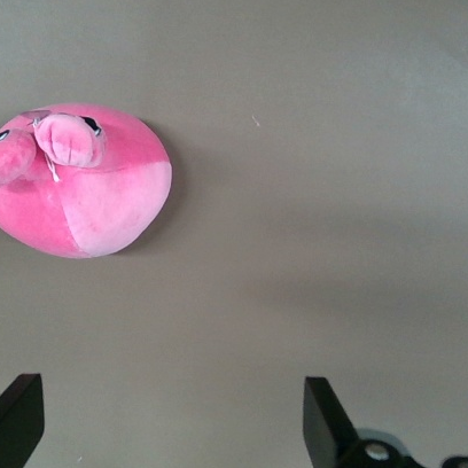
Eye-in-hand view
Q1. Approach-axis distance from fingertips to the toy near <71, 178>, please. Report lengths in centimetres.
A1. The toy near <71, 178> is 22.3 centimetres ahead.

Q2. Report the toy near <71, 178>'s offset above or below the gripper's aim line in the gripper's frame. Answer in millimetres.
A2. In the gripper's own frame, the vertical correction needed to align with the toy near <71, 178> is 75 millimetres up.

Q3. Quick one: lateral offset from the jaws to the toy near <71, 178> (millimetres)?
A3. For the toy near <71, 178>: 103 millimetres to the left.

